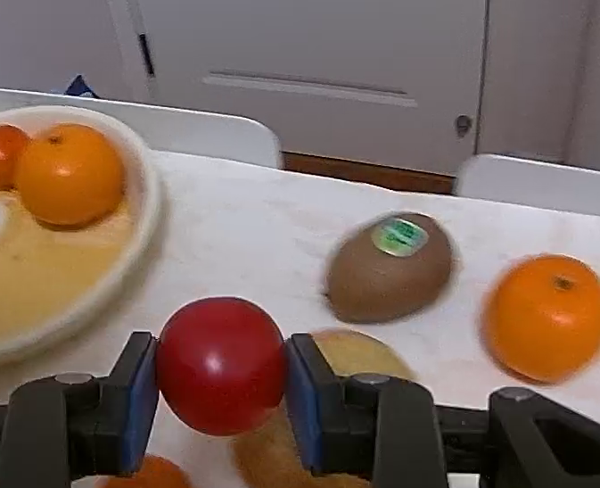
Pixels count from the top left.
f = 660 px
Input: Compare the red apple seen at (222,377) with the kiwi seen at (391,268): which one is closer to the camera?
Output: red apple
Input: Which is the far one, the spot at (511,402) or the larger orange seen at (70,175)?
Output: larger orange seen at (70,175)
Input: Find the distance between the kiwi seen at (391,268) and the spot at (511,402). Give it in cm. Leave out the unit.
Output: 20.0
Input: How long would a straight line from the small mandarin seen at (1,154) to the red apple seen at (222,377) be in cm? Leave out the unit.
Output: 29.9
